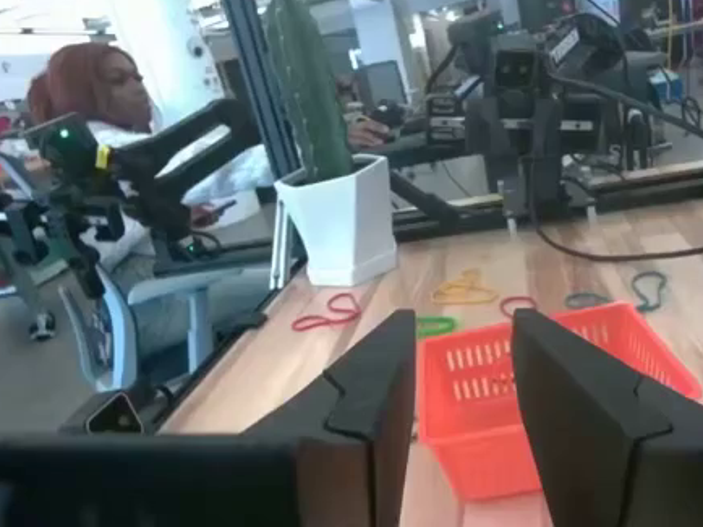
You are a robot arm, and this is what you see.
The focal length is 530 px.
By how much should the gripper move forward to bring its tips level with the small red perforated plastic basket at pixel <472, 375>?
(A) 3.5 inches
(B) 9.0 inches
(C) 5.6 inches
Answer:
(B)
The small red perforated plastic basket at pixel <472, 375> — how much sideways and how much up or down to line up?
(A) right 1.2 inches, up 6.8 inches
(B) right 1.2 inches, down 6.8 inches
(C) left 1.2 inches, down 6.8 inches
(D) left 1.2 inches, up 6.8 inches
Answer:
(B)
